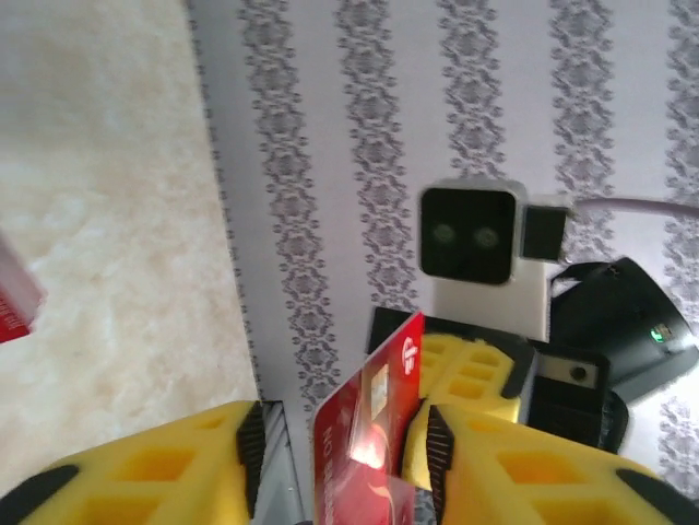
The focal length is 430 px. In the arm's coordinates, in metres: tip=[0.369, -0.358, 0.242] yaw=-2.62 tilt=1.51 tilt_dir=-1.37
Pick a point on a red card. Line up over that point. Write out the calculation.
Red card: at (366, 438)
Spot straight below the gripper: (345, 423)
Gap right in the image: about 0.002 m
Gap up in the image: about -0.002 m
Image right, in the arm's axes = (cos(yaw), sin(yaw)) = (cos(-2.62), sin(-2.62)) = (-0.867, -0.498)
Image up, in the arm's axes = (-sin(yaw), cos(yaw)) = (0.498, -0.867)
Move = gap right * image right + gap up * image up = 0.002 * (-0.867, -0.498) + (-0.002) * (0.498, -0.867) = (-0.003, 0.001) m
Goal = tip + move = (0.369, -0.358) + (-0.003, 0.001) = (0.366, -0.357) m
Length of the move = sqrt((-0.003)^2 + 0.001^2) = 0.003 m
Lined up already (within 0.02 m)? 0.003 < 0.02, so yes
